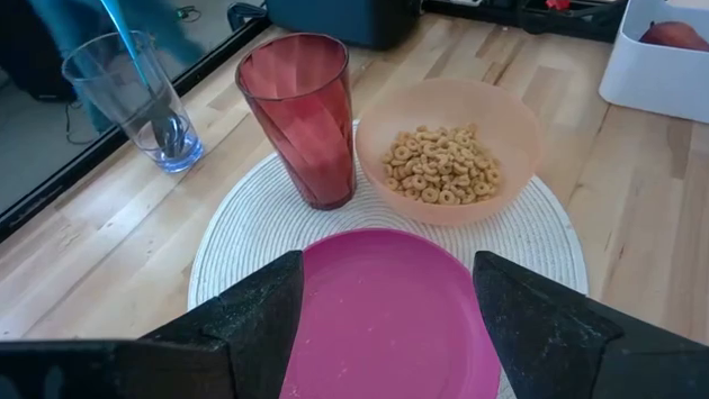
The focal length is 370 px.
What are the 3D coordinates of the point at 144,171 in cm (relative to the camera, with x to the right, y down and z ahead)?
(-27.1, -3.6, 46.9)

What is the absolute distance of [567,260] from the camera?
0.323 meters

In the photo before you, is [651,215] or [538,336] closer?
[538,336]

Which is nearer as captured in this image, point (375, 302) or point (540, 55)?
point (375, 302)

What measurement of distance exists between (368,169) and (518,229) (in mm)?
156

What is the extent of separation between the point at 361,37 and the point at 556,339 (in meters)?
0.549

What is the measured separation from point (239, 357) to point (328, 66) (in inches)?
11.38

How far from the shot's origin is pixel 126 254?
15.44 inches

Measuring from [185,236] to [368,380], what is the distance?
24.8 centimetres

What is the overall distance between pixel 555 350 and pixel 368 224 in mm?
306

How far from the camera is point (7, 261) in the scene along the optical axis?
0.408 metres

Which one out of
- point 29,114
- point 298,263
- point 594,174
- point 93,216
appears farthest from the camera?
point 29,114

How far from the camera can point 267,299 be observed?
0.075 metres

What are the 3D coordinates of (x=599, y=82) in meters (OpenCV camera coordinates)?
(0.311, -0.149, 0.458)

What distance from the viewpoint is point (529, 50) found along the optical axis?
0.516m

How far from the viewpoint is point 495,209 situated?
31.3 centimetres

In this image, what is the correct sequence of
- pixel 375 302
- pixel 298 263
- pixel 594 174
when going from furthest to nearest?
pixel 594 174
pixel 375 302
pixel 298 263

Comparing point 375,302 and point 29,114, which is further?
point 29,114

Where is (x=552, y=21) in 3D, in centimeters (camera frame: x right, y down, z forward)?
(28.6, -25.8, 52.3)

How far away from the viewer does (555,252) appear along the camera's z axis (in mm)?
329

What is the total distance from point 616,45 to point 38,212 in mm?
704

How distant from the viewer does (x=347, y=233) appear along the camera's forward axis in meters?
0.337

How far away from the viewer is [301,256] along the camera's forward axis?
0.104 metres
